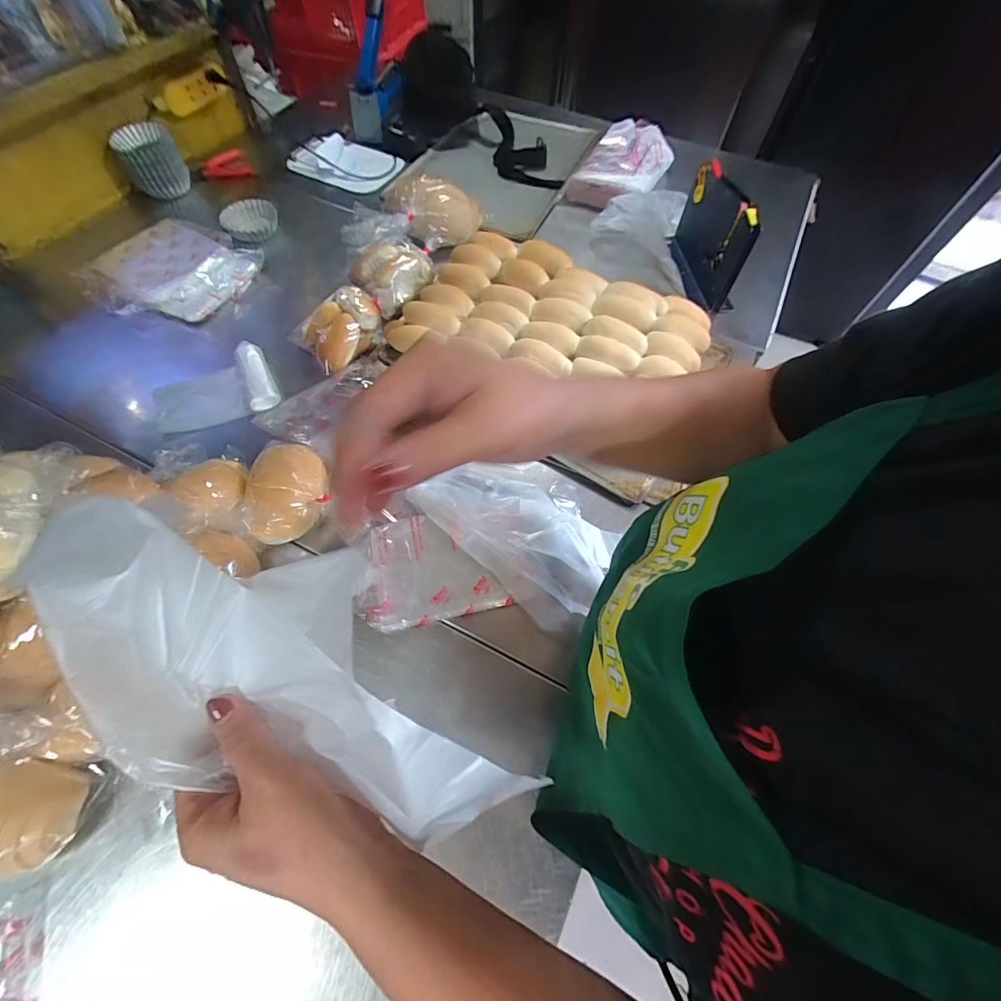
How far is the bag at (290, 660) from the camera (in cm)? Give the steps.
Opposite edges: (60, 670), (546, 781)
True size ≈ 28.3 cm
Size in the image = √((546 - 60)² + (781 - 670)²) = 499 px
Focal length ≈ 440 px
Depth = focal length · true size / size in the image = 440 · 28.3 / 499 = 25.0 cm
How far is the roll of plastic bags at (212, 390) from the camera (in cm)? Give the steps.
Opposite edges: (157, 422), (270, 370)
True size ≈ 17.8 cm
Size in the image = √((270 - 157)² + (422 - 370)²) = 124 px
Depth = focal length · true size / size in the image = 440 · 17.8 / 124 = 63.2 cm
